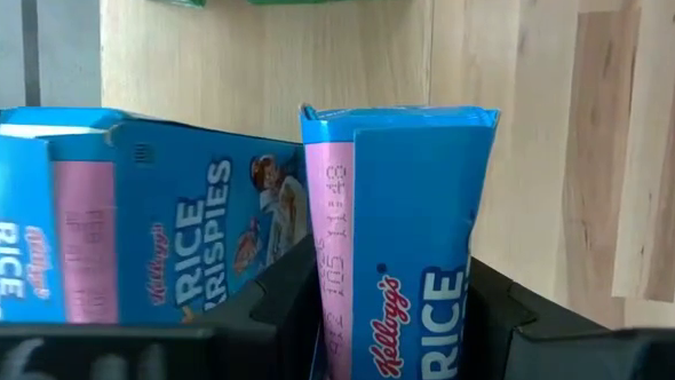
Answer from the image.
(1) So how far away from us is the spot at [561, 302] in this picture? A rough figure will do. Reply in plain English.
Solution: 31 cm or so.
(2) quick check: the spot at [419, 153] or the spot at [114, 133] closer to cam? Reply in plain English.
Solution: Looks like the spot at [419, 153].
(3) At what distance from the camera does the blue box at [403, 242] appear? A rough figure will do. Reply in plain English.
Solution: Around 7 cm.
